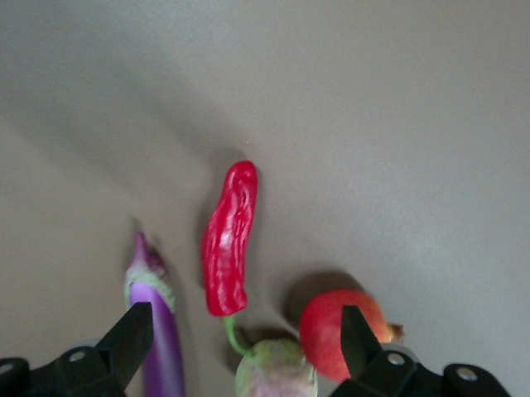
Input: Not the length, the width: how wide is the chili pepper at (225,237), in millimeters? Format: JSON
Output: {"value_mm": 37}
Input: how long is the thing, the chili pepper at (225,237)
Give it in millimeters. Format: JSON
Output: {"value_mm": 125}
Input: Estimate the distance between the camera and the chili pepper at (225,237). Give it in millimeters. Format: JSON
Output: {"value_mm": 256}
